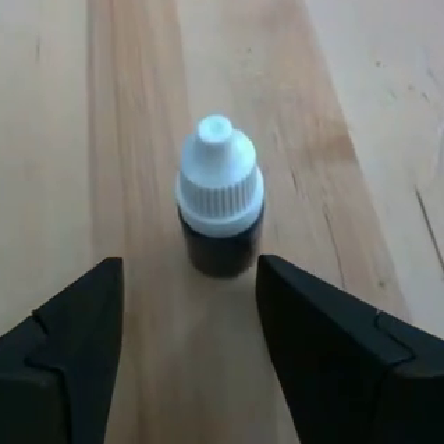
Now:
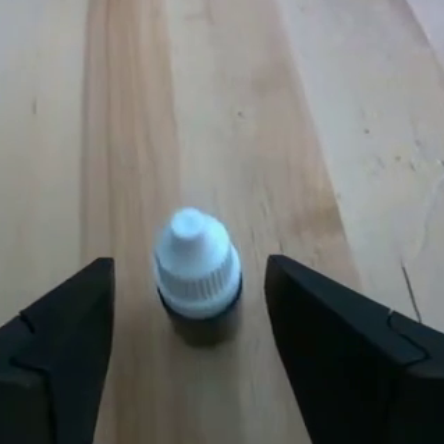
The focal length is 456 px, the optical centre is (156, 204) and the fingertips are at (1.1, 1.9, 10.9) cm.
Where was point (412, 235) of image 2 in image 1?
[426, 162]
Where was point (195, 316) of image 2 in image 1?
[217, 234]
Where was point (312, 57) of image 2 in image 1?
out of view
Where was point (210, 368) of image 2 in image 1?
[229, 296]
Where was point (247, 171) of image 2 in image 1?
[256, 104]
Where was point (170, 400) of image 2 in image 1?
[189, 328]
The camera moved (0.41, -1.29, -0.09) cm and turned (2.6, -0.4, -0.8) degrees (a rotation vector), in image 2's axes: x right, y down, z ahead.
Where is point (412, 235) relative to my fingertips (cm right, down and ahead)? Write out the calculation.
In image 1: (426, 162)
Lens distortion: small
Without the rotation = (426, 162) rotated by (-2.6, 0.4, 0.8) degrees = (430, 186)
Disparity in y = 186 - 235 = -49 px
Pixels from centre = 186 - 204 = -18 px
Depth = (focal length * move down - pixels from centre * move ahead) / disparity = (456 * (-1.29) - (-18) * (-0.09)) / (-49) = (-588.24 - 1.62) / (-49) = -589.86 / (-49) = 12.0 cm
Right of the camera = (x - centre x) * depth / focal length = (412 - 156) * 12.0 / 456 = 6.7 cm
Down from the camera = (y - centre y) * depth / focal length = (235 - 204) * 12.0 / 456 = 0.8 cm
From the fingertips = (right, down, depth) - fingertips = (6.7, 0.8, 12.0) - (1.1, 1.9, 10.9) = (5.6, -1.1, 1.1) cm
Between the fingers? no
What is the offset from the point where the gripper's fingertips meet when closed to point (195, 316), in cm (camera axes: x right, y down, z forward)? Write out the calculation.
In image 1: (217, 234)
Lens distortion: small
Without the rotation = (217, 234) rotated by (-2.6, 0.4, 0.8) degrees = (220, 256)
Disparity in y = 256 - 316 = -60 px
Pixels from centre = 256 - 204 = 52 px
Depth = (focal length * move down - pixels from centre * move ahead) / disparity = (456 * (-1.29) - 52 * (-0.09)) / (-60) = (-588.24 - (-4.68)) / (-60) = -583.56 / (-60) = 9.7 cm
Right of the camera = (x - centre x) * depth / focal length = (195 - 156) * 9.7 / 456 = 0.8 cm
Down from the camera = (y - centre y) * depth / focal length = (316 - 204) * 9.7 / 456 = 2.4 cm
From the fingertips = (right, down, depth) - fingertips = (0.8, 2.4, 9.7) - (1.1, 1.9, 10.9) = (-0.3, 0.5, -1.2) cm
Between the fingers? yes
